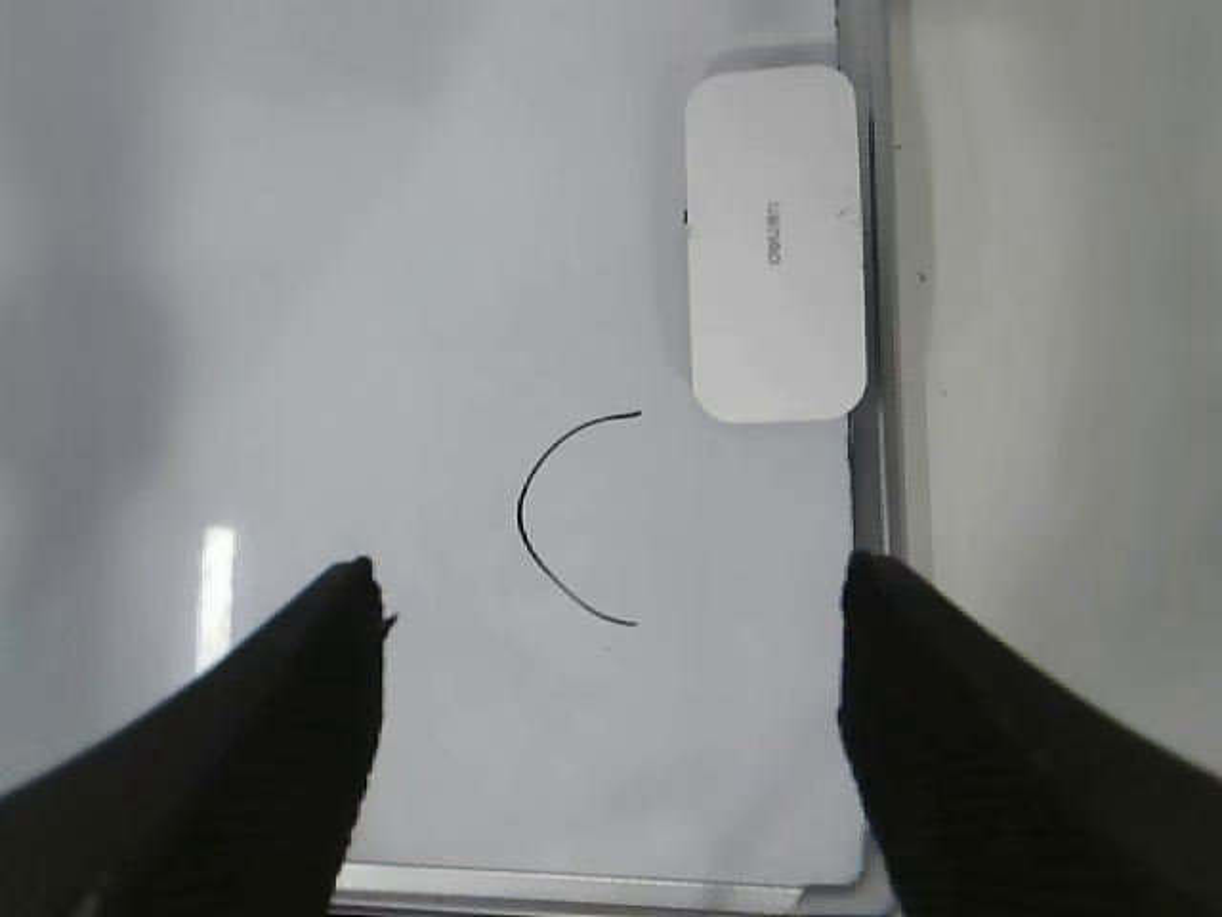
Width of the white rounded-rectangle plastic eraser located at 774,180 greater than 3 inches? No
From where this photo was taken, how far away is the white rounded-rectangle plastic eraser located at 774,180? Roughly 0.33 meters
